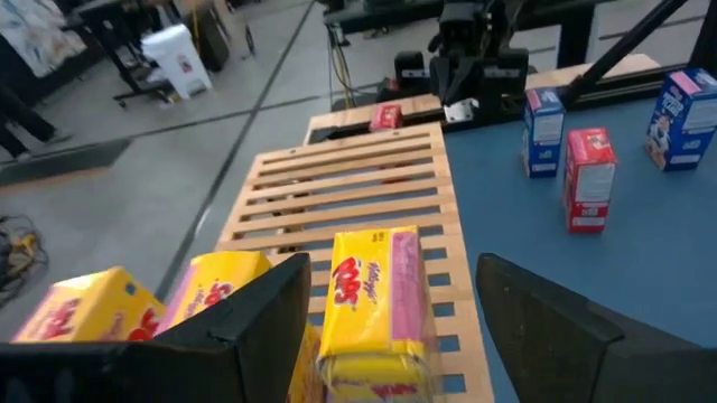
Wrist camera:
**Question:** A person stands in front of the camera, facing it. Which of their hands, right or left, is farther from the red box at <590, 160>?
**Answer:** Right.

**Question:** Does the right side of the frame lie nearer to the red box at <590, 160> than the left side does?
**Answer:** Yes.

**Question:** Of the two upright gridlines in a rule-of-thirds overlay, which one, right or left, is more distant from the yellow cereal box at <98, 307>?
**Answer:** Right.

